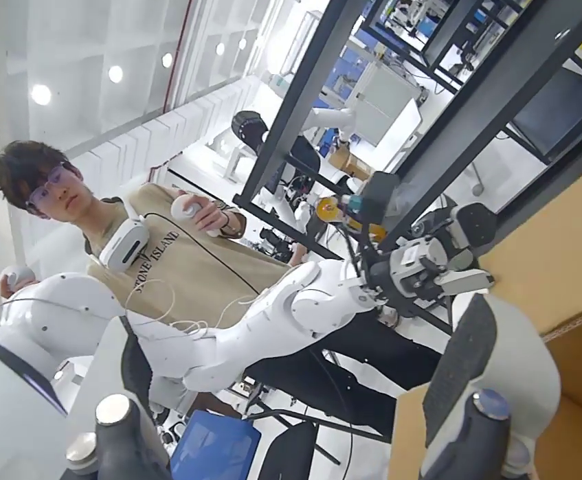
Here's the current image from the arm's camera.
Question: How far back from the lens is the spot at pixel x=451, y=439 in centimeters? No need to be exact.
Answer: Roughly 6cm.

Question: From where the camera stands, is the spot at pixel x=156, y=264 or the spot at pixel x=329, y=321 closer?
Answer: The spot at pixel x=329, y=321.

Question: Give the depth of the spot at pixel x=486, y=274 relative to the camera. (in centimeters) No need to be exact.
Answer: Roughly 32cm.

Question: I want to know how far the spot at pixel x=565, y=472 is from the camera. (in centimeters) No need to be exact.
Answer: Roughly 20cm.

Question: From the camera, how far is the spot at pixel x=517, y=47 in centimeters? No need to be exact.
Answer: Roughly 64cm.

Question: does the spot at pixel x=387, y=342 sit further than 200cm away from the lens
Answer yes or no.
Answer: No.

